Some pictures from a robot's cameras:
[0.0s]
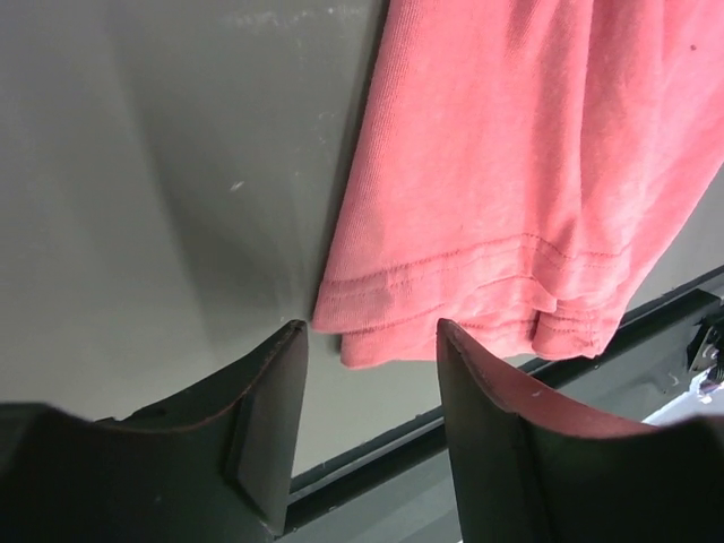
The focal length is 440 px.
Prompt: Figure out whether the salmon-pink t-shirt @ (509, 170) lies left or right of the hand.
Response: right

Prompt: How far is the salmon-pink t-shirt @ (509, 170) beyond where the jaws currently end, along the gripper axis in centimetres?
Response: 5.5 centimeters

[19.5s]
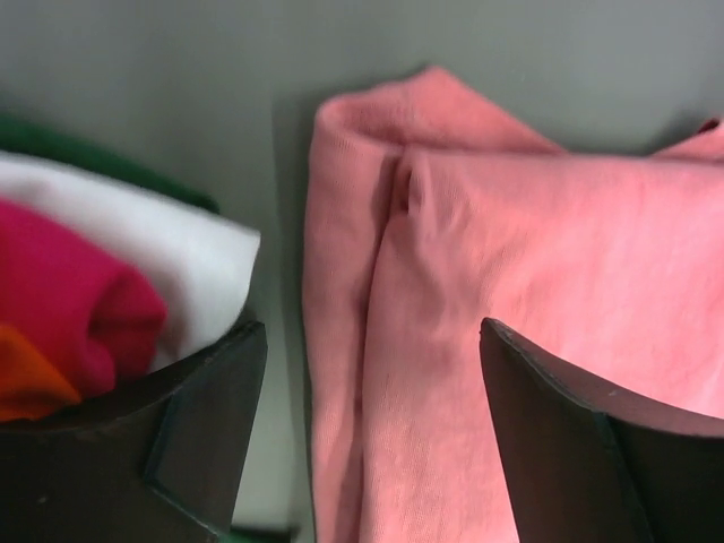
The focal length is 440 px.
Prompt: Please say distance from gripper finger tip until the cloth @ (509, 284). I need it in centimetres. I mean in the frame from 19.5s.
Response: 5.0 centimeters

